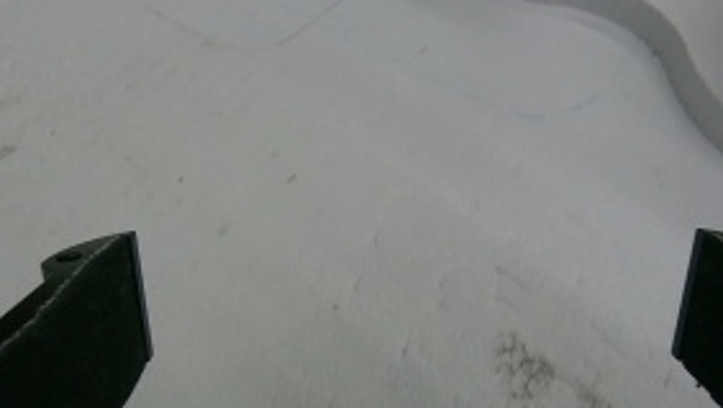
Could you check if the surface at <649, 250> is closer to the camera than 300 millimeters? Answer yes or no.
Yes.

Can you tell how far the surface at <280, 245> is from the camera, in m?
Roughly 0.200 meters.

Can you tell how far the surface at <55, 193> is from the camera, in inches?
Roughly 8.7 inches.

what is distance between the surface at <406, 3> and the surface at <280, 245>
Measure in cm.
Roughly 14.2 centimeters.

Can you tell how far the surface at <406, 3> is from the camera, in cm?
Roughly 27.3 centimeters.

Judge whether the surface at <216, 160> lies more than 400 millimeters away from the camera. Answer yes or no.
No.

